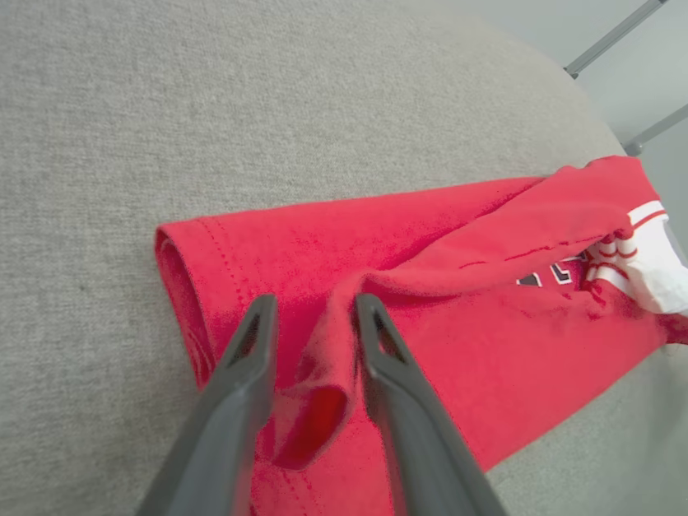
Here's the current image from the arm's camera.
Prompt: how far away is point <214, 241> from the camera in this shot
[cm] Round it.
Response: Approx. 13 cm.

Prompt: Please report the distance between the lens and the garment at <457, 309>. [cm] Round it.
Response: Approx. 20 cm.

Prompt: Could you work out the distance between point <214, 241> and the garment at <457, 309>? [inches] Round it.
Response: Approx. 5 in.

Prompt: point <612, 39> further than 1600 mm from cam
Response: No.

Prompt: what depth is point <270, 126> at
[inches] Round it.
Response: Approx. 7 in.

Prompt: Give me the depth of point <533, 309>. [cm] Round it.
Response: Approx. 23 cm.

